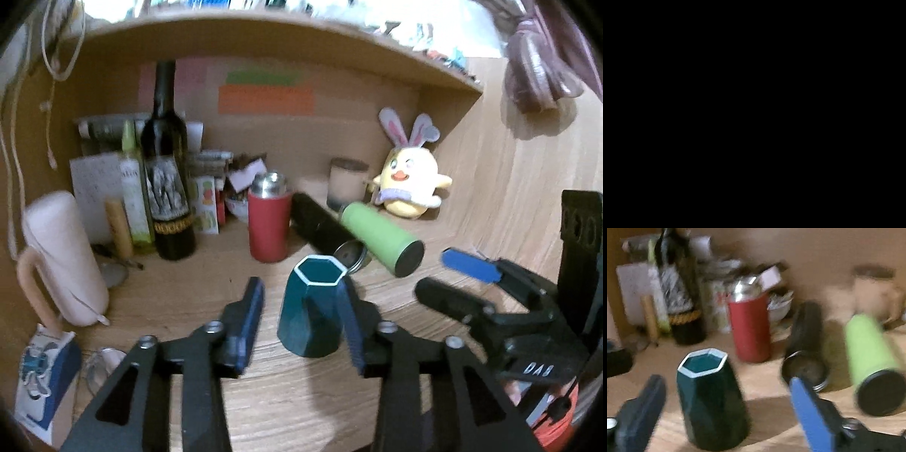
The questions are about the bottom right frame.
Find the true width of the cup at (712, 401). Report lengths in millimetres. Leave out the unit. 60
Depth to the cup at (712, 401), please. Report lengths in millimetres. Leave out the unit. 188
